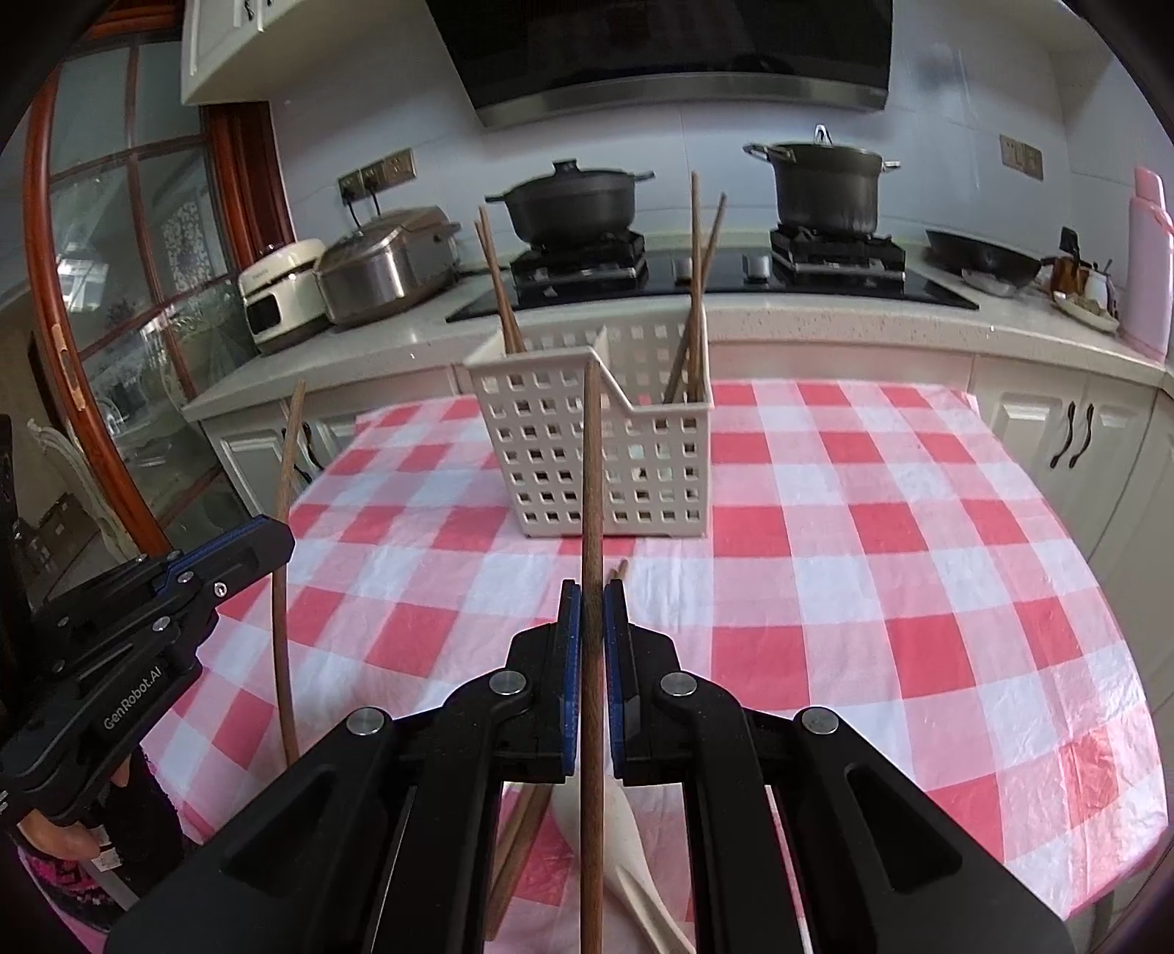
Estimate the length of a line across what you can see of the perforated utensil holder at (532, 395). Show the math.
True size ≈ 14.2 cm
Opposite edges: (490, 436), (709, 418)
Apparent size = √((709 - 490)² + (436 - 418)²) = 220 px
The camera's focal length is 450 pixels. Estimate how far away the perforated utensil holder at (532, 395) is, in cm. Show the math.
Depth = focal length · true size / apparent size = 450 · 14.2 / 220 = 29.0 cm
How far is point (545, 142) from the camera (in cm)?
84.3
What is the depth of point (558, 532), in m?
0.341
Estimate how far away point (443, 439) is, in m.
0.521
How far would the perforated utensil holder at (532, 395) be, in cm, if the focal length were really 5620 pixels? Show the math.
Depth = focal length · true size / apparent size = 5620 · 14.2 / 220 = 362.7 cm
